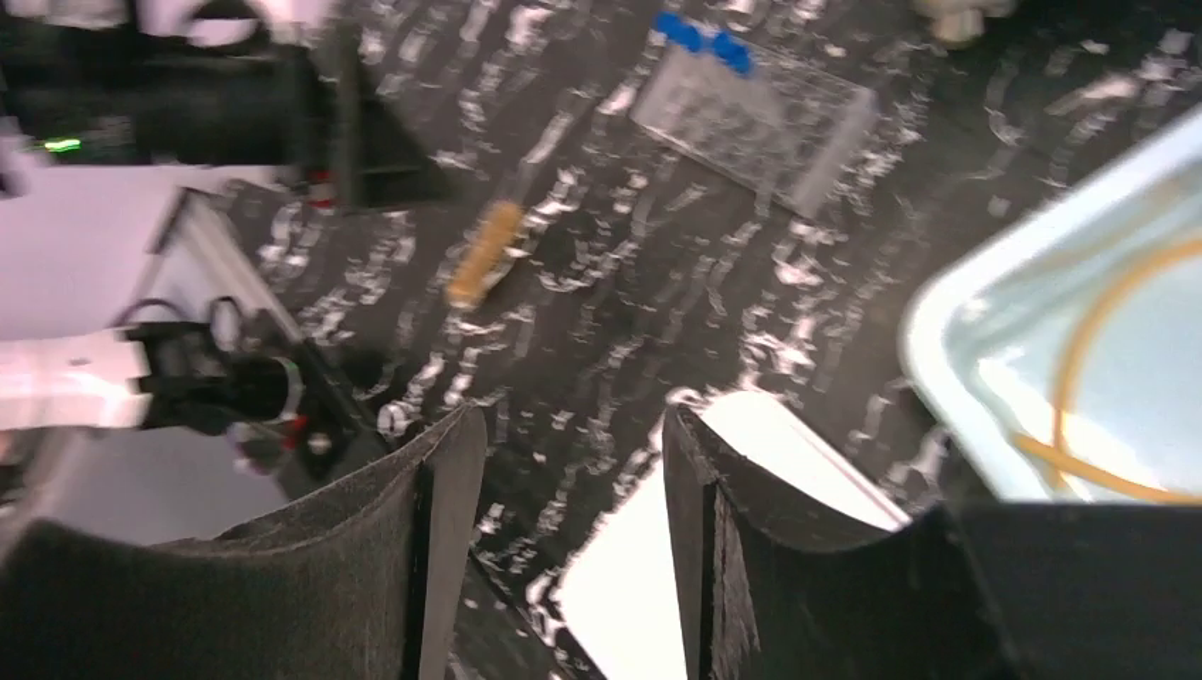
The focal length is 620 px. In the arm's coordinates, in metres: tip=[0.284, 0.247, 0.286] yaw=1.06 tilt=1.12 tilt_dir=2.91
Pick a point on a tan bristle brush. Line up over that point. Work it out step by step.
Tan bristle brush: pixel (469, 284)
Going straight down, the gripper lands at: (794, 436)
Offset right in the image: about -0.246 m
Offset up in the image: about 0.126 m
Image right, in the arm's axes = (cos(yaw), sin(yaw)) = (cos(1.06), sin(1.06)) = (0.489, 0.872)
Image up, in the arm's axes = (-sin(yaw), cos(yaw)) = (-0.872, 0.489)
Move = offset right * image right + offset up * image up = -0.246 * (0.489, 0.872) + 0.126 * (-0.872, 0.489) = (-0.230, -0.153) m
Target = tip + move = (0.284, 0.247) + (-0.230, -0.153) = (0.054, 0.094) m
Distance to move = sqrt((-0.230)^2 + (-0.153)^2) = 0.276 m
Already lined up (within 0.02 m)? 0.276 >= 0.02, so no
